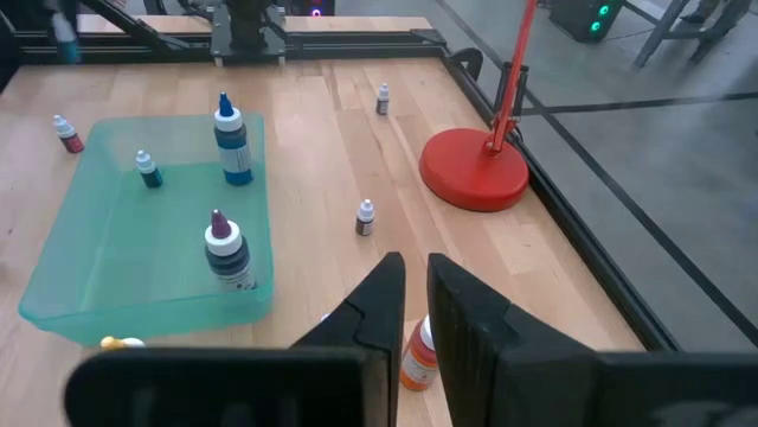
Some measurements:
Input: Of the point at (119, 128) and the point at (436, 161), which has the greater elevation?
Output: The point at (119, 128).
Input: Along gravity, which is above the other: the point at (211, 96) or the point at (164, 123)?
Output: The point at (164, 123).
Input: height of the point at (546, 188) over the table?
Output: 0.017 meters.
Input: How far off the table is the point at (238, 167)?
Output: 0.026 meters.
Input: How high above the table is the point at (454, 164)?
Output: 0.027 meters.
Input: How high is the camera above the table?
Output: 0.347 meters.
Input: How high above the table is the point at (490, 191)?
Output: 0.026 meters.
